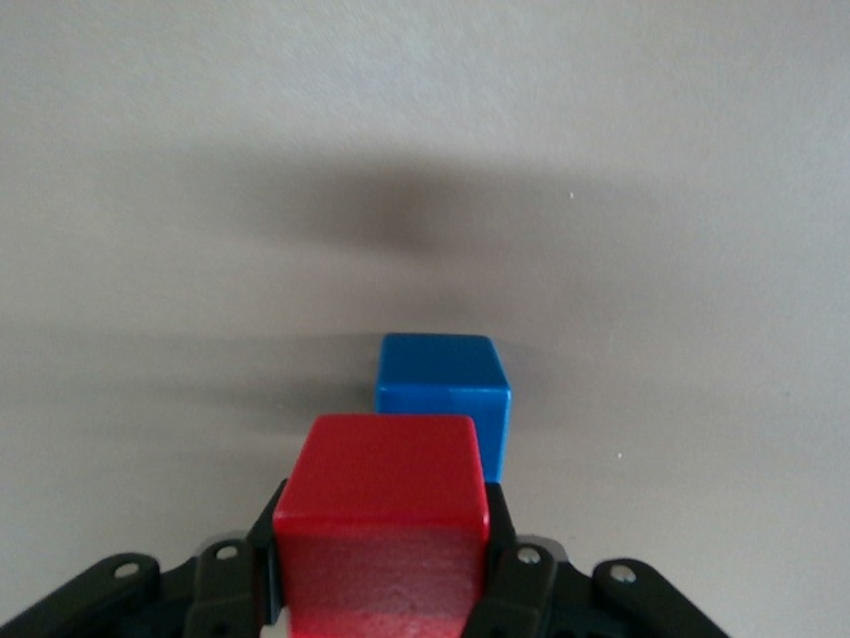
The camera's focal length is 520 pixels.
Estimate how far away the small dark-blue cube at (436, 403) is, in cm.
19.1
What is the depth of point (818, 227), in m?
0.219
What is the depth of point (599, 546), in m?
0.277
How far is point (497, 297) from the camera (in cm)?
22.4
